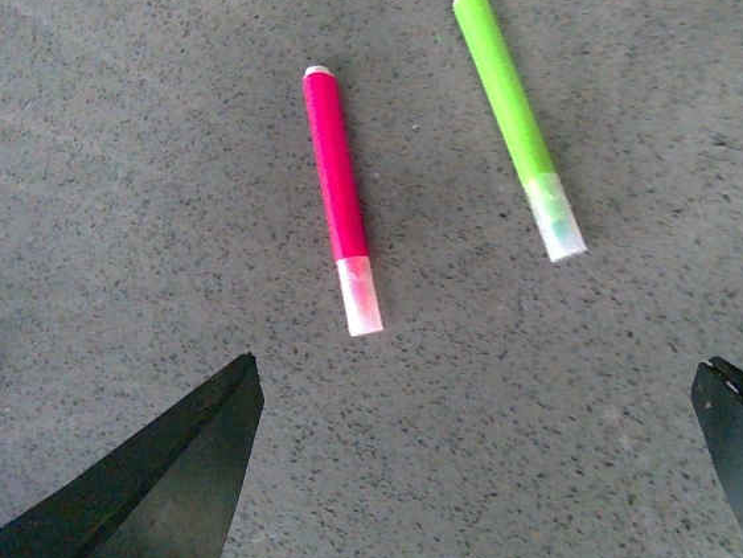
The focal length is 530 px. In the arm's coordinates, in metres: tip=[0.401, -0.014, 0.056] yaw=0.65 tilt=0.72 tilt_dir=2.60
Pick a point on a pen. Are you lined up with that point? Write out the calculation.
Pen: at (348, 239)
Spot straight below the gripper: (534, 349)
Offset right in the image ≈ -0.081 m
Offset up in the image ≈ 0.047 m
Image right, in the arm's axes = (cos(yaw), sin(yaw)) = (cos(0.65), sin(0.65)) = (0.796, 0.605)
Image up, in the arm's axes = (-sin(yaw), cos(yaw)) = (-0.605, 0.796)
Move = offset right × image right + offset up × image up = -0.081 × (0.796, 0.605) + 0.047 × (-0.605, 0.796) = (-0.093, -0.012) m
Goal = tip + move = (0.401, -0.014) + (-0.093, -0.012) = (0.308, -0.026) m
Length of the move = √((-0.093)² + (-0.012)²) = 0.094 m
Lined up (within 0.02 m)? 0.094 ≥ 0.02, so no
